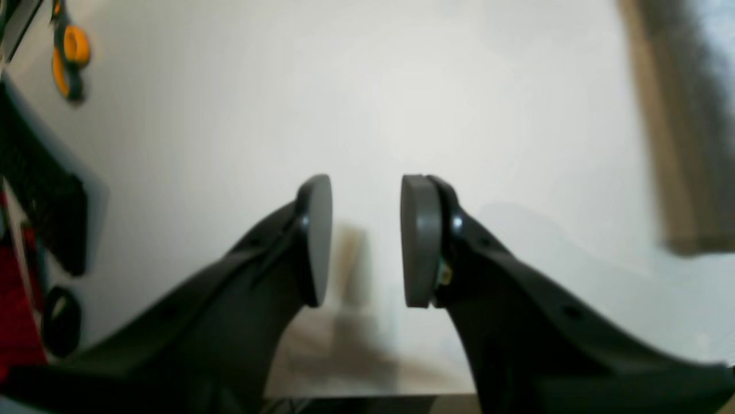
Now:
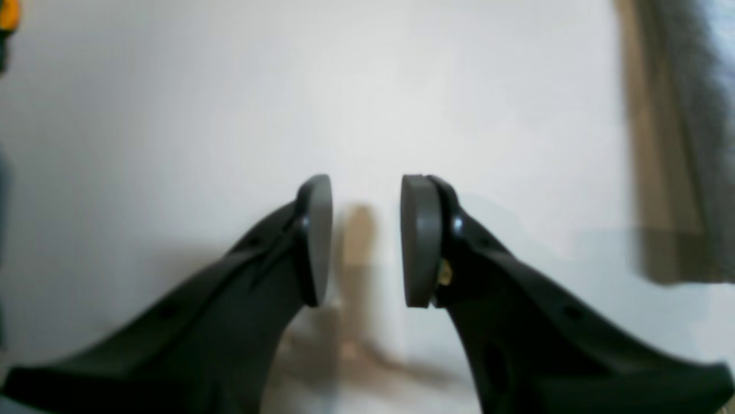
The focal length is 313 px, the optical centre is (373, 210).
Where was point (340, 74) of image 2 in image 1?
[383, 90]
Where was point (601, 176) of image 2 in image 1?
[622, 162]
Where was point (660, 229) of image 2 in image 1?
[682, 206]
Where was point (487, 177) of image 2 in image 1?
[517, 169]
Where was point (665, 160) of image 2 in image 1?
[681, 143]
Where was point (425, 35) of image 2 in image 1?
[455, 51]
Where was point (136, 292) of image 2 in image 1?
hidden
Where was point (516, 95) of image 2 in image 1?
[539, 96]
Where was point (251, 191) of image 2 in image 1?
hidden
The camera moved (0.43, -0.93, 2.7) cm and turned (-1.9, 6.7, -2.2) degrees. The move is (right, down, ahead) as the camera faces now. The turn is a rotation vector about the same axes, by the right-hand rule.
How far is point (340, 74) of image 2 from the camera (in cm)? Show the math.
Match in image 1: (383, 90)
Lens distortion: small
With the camera's turn undone = (383, 90) rotated by (1.9, -6.7, 2.2) degrees = (351, 77)
Parallax in x = 351 - 340 = 11 px
Pixels from centre = 351 - 373 = -22 px
Depth = (focal length × move right - pixels from centre × move ahead) / parallax = (313 × 0.43 - (-22) × 2.7) / 11 = (134.59 - (-59.4)) / 11 = 193.99 / 11 = 17.6 cm
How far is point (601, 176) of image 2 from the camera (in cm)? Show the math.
Match in image 1: (622, 162)
Lens distortion: small
With the camera's turn undone = (622, 162) rotated by (1.9, -6.7, 2.2) degrees = (570, 164)
Parallax in x = 570 - 601 = -31 px
Pixels from centre = 570 - 373 = 197 px
Depth = (focal length × move right - pixels from centre × move ahead) / parallax = (313 × 0.43 - 197 × 2.7) / (-31) = (134.59 - 531.9) / (-31) = -397.31 / (-31) = 12.8 cm
